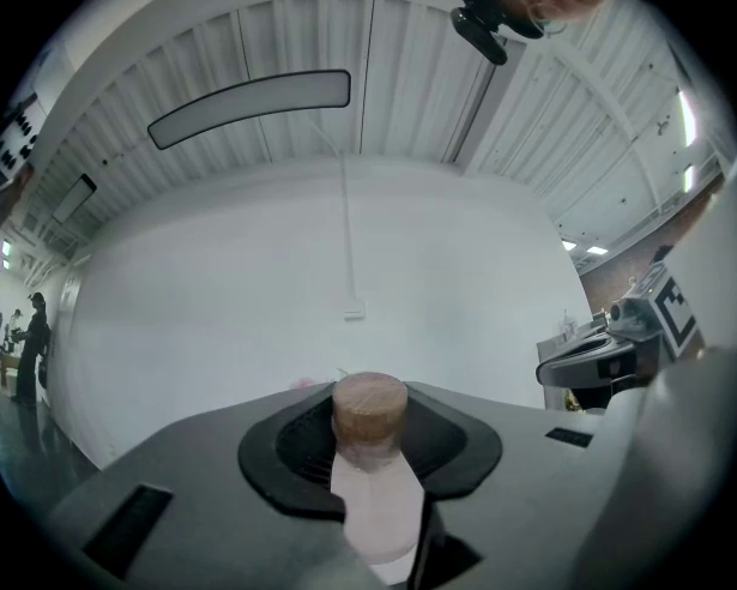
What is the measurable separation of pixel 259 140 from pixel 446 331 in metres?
1.78

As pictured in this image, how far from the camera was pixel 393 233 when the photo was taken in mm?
960

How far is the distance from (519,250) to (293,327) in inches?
58.98

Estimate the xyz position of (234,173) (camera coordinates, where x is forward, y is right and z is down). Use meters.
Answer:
(1.088, -1.083, -0.976)

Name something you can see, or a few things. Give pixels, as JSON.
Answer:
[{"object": "small bottle", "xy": [380, 494]}, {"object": "cork stopper", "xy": [370, 407]}]

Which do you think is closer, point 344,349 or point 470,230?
point 344,349

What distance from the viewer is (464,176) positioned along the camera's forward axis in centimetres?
127.8

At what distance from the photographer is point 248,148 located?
100.7 cm

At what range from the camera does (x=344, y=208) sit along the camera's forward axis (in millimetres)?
996

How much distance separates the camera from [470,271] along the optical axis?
91.9 centimetres

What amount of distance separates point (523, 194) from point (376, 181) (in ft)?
5.08

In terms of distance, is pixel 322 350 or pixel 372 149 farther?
pixel 372 149

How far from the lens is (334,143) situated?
3.717ft

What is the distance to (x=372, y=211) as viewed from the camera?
100.5cm

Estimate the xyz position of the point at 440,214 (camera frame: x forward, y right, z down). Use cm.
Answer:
(105.8, 46.3, -52.0)

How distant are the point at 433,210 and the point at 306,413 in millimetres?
1243

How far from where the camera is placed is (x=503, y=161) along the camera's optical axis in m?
1.28

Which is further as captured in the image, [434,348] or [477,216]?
[477,216]
